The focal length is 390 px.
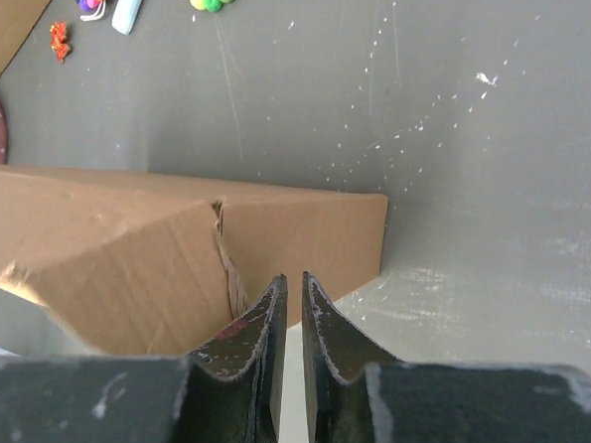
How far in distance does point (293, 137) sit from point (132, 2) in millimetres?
241

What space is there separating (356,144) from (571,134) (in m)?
0.137

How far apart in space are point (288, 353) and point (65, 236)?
0.820ft

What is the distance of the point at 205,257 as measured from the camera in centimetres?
13.1

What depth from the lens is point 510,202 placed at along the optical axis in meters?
0.244

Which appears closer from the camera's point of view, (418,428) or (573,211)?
(418,428)

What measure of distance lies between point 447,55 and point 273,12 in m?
0.154

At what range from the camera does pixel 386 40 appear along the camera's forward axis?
283 millimetres

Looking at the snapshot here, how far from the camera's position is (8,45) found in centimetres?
52.4

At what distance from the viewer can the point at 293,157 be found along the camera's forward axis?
324 mm

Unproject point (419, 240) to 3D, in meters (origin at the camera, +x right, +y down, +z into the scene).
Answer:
(0.088, 0.014, 0.273)

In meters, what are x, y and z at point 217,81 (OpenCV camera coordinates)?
(-0.072, -0.129, 0.363)

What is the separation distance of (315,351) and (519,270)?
214 mm

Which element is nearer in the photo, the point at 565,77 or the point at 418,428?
the point at 418,428

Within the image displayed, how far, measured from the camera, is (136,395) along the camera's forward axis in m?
0.031

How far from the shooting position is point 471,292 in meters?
0.257

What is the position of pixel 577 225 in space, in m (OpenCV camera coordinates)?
(0.168, 0.003, 0.226)

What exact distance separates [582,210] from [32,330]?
2.100 feet

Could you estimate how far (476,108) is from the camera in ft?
0.831

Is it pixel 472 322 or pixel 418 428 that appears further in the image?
pixel 472 322

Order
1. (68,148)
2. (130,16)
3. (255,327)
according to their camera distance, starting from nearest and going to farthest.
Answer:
(255,327) → (130,16) → (68,148)

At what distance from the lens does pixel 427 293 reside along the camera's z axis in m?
0.271

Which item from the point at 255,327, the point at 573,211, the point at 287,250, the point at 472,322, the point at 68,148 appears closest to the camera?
the point at 255,327
